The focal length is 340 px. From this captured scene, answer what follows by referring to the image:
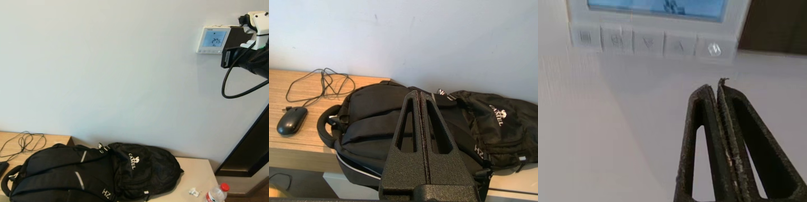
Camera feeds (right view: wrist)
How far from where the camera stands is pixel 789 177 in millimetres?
92

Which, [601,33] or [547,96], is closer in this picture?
[601,33]

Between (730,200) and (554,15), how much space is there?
0.151 metres

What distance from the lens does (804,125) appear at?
0.816ft

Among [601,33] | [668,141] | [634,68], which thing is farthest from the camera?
[668,141]

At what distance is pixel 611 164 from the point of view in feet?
0.948

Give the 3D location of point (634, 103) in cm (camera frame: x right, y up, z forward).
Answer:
(-2.6, -0.2, 23.6)

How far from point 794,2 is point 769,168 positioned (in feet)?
0.327

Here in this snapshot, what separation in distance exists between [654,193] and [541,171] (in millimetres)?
105

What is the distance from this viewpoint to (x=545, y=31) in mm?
195

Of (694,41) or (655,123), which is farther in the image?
(655,123)

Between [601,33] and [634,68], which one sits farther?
[634,68]

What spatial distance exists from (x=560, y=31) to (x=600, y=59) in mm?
28

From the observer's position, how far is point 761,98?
0.749ft

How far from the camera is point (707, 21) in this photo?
167mm

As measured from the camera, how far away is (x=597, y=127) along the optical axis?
0.255 m

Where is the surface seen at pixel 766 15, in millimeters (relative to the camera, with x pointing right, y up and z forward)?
(47, 43, 171)

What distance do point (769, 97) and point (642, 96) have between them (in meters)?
0.086

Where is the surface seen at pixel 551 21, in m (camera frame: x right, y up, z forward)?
(-0.068, 0.045, 0.191)

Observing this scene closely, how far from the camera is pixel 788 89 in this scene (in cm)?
22.3

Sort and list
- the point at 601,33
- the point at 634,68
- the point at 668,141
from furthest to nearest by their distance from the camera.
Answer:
1. the point at 668,141
2. the point at 634,68
3. the point at 601,33

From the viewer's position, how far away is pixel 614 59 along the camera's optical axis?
20.9 cm

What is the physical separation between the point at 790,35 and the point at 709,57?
4.4cm
